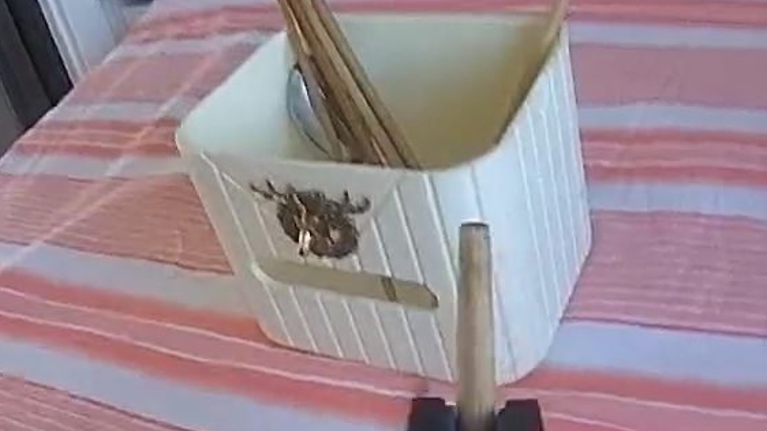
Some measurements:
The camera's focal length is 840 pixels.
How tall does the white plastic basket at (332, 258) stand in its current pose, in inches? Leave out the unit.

4.7

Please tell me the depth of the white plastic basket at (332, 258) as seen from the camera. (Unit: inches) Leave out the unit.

14.2

